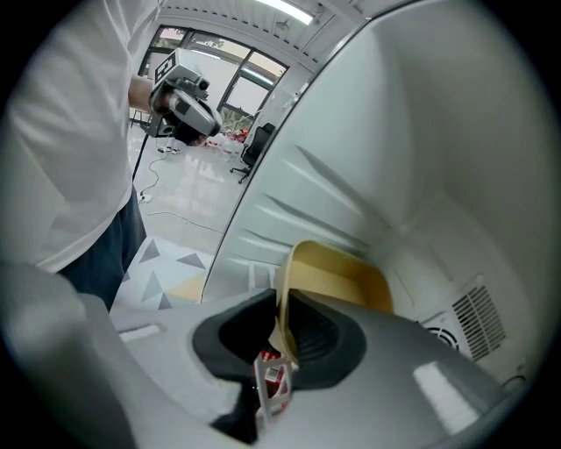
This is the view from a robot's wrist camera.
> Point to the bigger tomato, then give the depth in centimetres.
There isn't a bigger tomato in this view.
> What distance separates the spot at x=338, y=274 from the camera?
The depth is 16.1 cm.
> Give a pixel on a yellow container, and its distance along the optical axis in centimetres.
x=337, y=281, 15.5 cm
